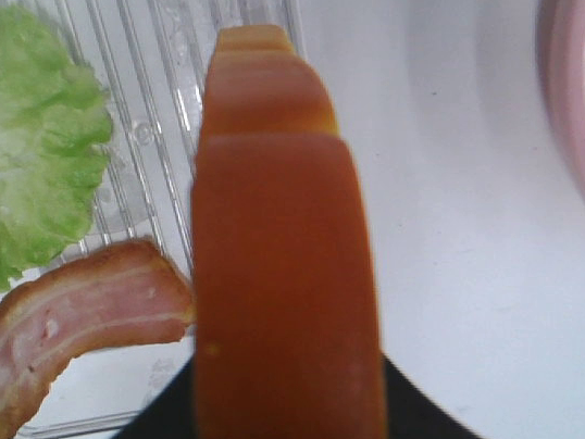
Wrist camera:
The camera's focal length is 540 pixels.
For pixel 470,272 versus pixel 116,438, closer to the camera is pixel 116,438.
From pixel 89,195 to pixel 470,272 it is 0.167 m.
The distance between the lens and pixel 377,66 is 0.210 m.
